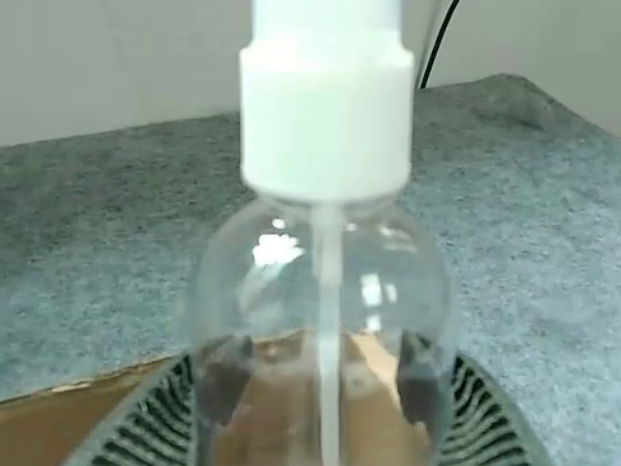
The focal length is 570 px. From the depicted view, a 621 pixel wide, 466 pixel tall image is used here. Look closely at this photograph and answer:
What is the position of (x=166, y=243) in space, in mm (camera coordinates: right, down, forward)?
(-61, 4, 245)

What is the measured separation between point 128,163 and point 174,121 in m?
0.051

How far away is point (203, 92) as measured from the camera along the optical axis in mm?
335

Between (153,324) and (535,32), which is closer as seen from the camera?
(153,324)

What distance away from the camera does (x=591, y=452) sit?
17.1cm

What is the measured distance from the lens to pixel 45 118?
0.306 metres

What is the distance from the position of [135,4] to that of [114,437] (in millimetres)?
258

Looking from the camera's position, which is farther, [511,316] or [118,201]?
[118,201]

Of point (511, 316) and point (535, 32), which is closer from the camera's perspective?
point (511, 316)

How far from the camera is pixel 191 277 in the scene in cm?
22.7

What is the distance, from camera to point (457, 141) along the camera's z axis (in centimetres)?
34.0

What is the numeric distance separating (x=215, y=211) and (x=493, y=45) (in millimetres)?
261

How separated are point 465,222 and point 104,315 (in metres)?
0.163

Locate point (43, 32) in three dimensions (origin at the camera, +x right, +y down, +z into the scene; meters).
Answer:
(-0.128, -0.097, 0.282)

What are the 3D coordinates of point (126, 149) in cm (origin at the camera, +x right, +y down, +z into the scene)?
(-9.8, -4.5, 31.0)

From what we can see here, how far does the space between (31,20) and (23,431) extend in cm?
21.4

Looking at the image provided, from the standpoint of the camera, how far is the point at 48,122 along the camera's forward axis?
307 millimetres

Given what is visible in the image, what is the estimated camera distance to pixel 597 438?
17.5 cm

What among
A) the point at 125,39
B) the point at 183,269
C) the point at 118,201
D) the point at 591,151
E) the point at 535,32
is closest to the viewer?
the point at 183,269

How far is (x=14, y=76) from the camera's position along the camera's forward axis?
0.288 meters

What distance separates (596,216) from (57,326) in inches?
9.63

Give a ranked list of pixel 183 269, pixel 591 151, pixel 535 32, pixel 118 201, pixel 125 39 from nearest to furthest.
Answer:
pixel 183 269
pixel 118 201
pixel 125 39
pixel 591 151
pixel 535 32

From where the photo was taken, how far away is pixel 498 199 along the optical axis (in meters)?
0.288
